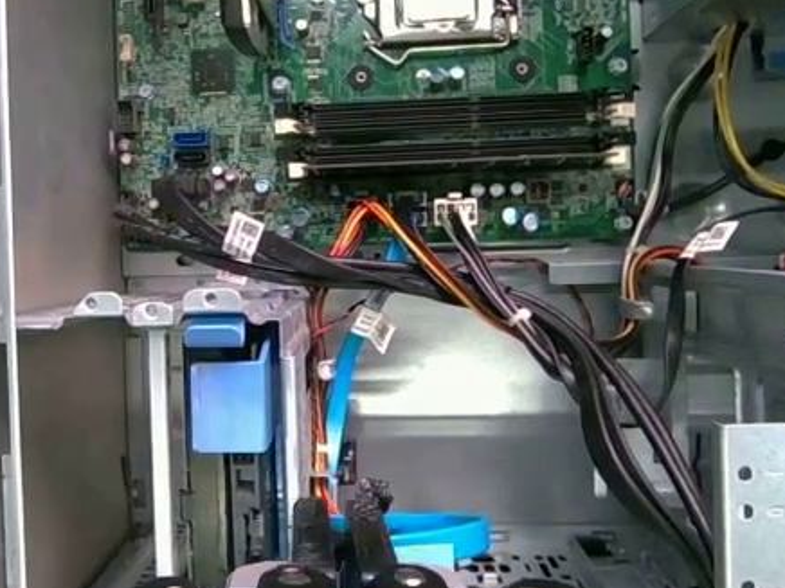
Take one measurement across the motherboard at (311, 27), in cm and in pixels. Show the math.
Physical size ≈ 24.2 cm
Endpoints: (118, 30), (629, 24)
Apparent size = √((629 - 118)² + (30 - 24)²) = 511 px
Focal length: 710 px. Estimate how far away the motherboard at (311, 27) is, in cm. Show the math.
Depth = focal length · physical size / apparent size = 710 · 24.2 / 511 = 33.6 cm
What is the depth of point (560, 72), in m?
0.329
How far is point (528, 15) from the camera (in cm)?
33.0
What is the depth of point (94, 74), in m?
0.327
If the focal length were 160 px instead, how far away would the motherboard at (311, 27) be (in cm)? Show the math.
Depth = focal length · physical size / apparent size = 160 · 24.2 / 511 = 7.6 cm
